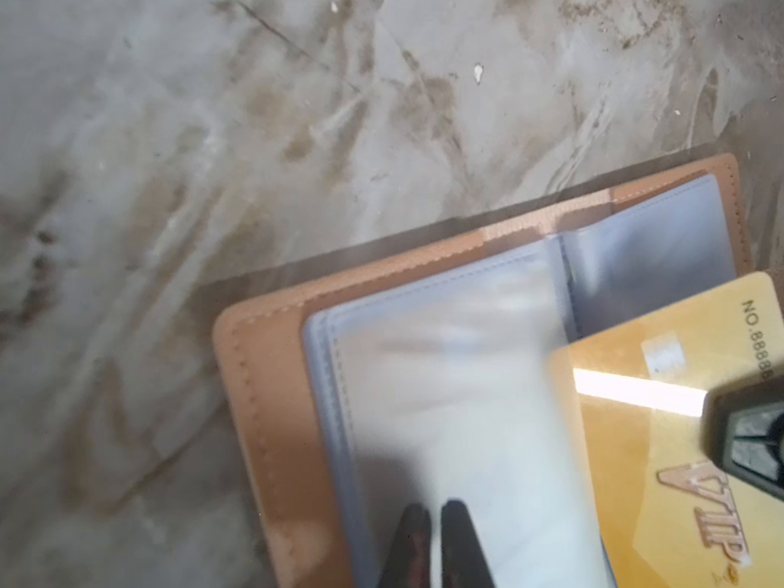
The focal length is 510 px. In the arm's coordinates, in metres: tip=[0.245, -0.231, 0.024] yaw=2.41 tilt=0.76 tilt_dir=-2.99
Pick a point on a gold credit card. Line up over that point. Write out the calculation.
Gold credit card: at (733, 574)
Where the gripper would land: (400, 504)
Error right in the picture ≈ 0.075 m
Error up in the picture ≈ -0.021 m
Picture right, in the arm's axes = (cos(yaw), sin(yaw)) = (cos(2.41), sin(2.41)) = (-0.744, 0.668)
Picture up, in the arm's axes = (-sin(yaw), cos(yaw)) = (-0.668, -0.744)
Move = error right · picture right + error up · picture up = 0.075 · (-0.744, 0.668) + (-0.021) · (-0.668, -0.744) = (-0.042, 0.066) m
New position = tip + move = (0.245, -0.231) + (-0.042, 0.066) = (0.203, -0.165) m
Distance to move = √((-0.042)² + 0.066²) = 0.078 m
Lined up before the move (within 0.02 m)? 0.078 ≥ 0.02, so no
